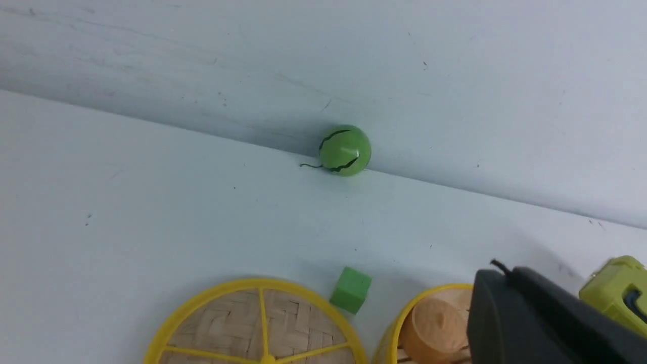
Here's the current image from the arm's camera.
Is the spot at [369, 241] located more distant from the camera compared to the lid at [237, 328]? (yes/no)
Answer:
yes
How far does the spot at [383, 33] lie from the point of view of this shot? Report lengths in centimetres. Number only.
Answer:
59.1
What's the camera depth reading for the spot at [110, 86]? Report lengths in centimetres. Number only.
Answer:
67.2
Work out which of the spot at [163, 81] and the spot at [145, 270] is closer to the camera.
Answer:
spot at [145, 270]
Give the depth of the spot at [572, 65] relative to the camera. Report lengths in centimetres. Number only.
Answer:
61.3
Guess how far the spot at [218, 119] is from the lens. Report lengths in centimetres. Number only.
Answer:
70.5
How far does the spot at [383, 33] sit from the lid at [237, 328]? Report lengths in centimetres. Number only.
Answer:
40.1
